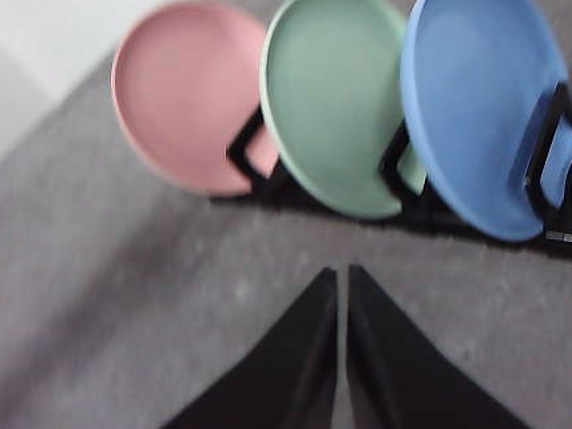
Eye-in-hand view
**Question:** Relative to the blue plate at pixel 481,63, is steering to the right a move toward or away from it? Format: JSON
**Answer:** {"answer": "toward"}

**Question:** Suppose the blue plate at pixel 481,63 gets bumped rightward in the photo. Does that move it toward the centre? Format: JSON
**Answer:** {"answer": "no"}

